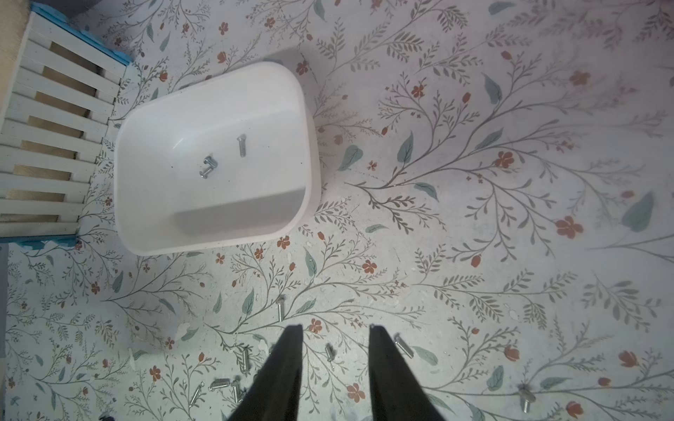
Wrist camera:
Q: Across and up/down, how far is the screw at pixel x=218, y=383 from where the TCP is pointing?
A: left 0.144 metres, then down 0.226 metres
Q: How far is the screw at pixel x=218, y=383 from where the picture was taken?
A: 0.291 metres
